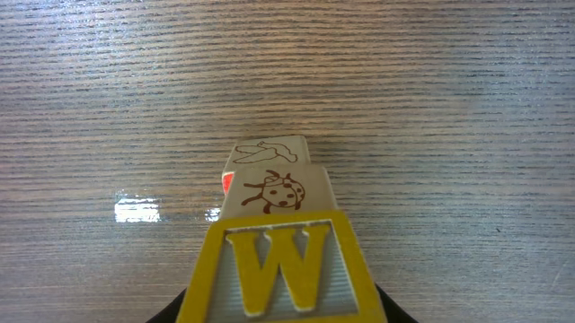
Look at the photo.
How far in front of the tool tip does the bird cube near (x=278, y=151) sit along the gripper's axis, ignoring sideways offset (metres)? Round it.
0.03m

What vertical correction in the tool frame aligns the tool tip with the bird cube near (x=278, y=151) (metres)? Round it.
up by 0.03m

